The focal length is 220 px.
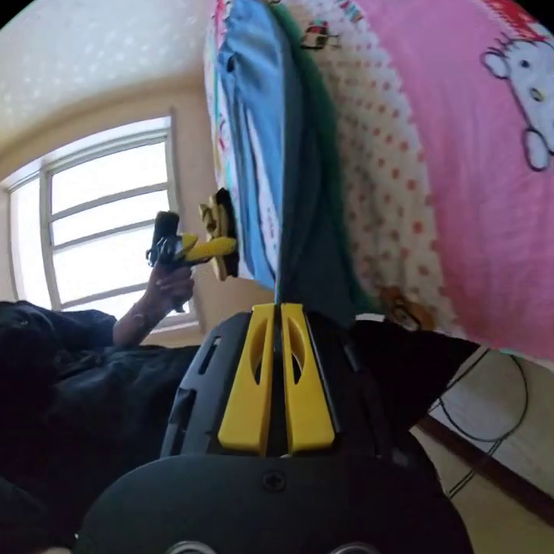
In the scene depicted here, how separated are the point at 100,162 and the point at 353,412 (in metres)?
1.995

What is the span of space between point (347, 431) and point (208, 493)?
43mm

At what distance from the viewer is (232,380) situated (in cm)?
7.1

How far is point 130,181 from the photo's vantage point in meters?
1.303

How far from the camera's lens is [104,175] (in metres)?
1.232

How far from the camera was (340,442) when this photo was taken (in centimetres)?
5.1

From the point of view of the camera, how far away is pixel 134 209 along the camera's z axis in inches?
52.36

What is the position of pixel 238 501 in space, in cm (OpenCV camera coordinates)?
(-0.9, 5.0, 3.2)

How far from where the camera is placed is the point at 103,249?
127.3 centimetres

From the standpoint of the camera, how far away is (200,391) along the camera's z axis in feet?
0.216

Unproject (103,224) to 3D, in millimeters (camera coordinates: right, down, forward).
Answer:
(-1230, -422, 1264)

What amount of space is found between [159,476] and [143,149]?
1882mm

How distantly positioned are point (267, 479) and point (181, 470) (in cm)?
2.2

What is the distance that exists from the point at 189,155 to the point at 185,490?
1560mm

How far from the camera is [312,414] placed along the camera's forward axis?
0.059 m

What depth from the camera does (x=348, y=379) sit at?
7.0 cm

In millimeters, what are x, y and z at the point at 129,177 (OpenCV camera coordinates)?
(-1054, -753, 1296)
